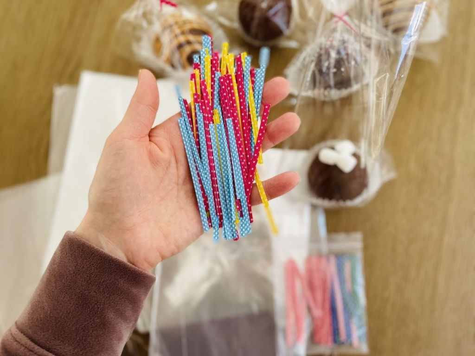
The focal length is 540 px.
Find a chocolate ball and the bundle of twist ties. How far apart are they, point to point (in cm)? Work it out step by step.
Chocolate ball: at (336, 181), depth ≈ 41.5 cm
Bundle of twist ties: at (225, 136), depth ≈ 35.5 cm
Gap in the image plane ≈ 8.9 cm
Depth gap = 41.5 - 35.5 = 6.0 cm
Distance = √(gap in the image plane² + depth gap²) = √(8.9² + 6.0²) = 10.7 cm
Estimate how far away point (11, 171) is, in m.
0.479
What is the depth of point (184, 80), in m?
0.456
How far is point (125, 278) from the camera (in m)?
0.330
